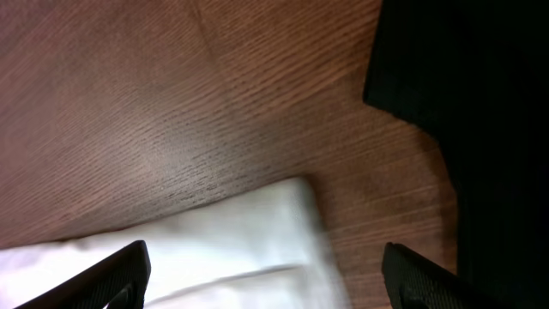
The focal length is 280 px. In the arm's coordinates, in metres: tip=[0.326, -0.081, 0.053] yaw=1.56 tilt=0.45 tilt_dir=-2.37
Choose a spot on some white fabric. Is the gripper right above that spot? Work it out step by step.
White fabric: pixel (238, 251)
Going straight down, the gripper lands at: (309, 203)
Error right in the picture ≈ -0.046 m
Error up in the picture ≈ -0.037 m
Picture right, in the arm's axes = (cos(yaw), sin(yaw)) = (cos(1.56), sin(1.56)) = (0.011, 1.000)
Picture up, in the arm's axes = (-sin(yaw), cos(yaw)) = (-1.000, 0.011)
Move = error right × picture right + error up × picture up = -0.046 × (0.011, 1.000) + (-0.037) × (-1.000, 0.011) = (0.036, -0.046) m
New position = tip + move = (0.326, -0.081) + (0.036, -0.046) = (0.362, -0.127) m
Length of the move = √(0.036² + (-0.046)²) = 0.058 m
Lined up (within 0.02 m)? 0.058 ≥ 0.02, so no
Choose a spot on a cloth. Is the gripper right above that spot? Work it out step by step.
Cloth: pixel (458, 77)
Going straight down, the gripper lands at: (309, 203)
Error right in the picture ≈ 0.066 m
Error up in the picture ≈ 0.065 m
Picture right, in the arm's axes = (cos(yaw), sin(yaw)) = (cos(1.56), sin(1.56)) = (0.011, 1.000)
Picture up, in the arm's axes = (-sin(yaw), cos(yaw)) = (-1.000, 0.011)
Move = error right × picture right + error up × picture up = 0.066 × (0.011, 1.000) + 0.065 × (-1.000, 0.011) = (-0.064, 0.067) m
New position = tip + move = (0.326, -0.081) + (-0.064, 0.067) = (0.262, -0.014) m
Length of the move = √((-0.064)² + 0.067²) = 0.093 m
Lined up (within 0.02 m)? 0.093 ≥ 0.02, so no
